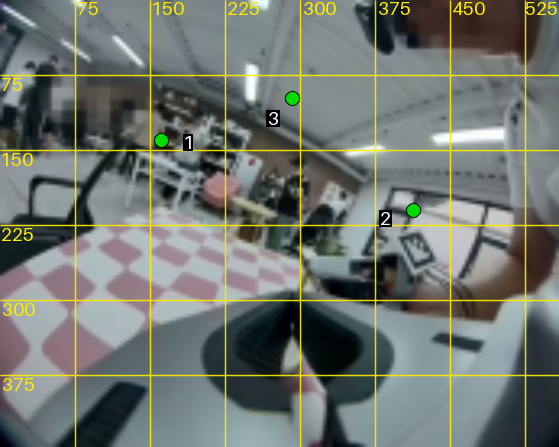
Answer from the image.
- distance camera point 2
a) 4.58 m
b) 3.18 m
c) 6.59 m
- b
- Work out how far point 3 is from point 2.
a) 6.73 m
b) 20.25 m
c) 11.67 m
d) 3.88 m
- d
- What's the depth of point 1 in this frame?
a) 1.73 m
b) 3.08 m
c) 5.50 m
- b
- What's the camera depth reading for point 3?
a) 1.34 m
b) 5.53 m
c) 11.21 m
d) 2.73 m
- d
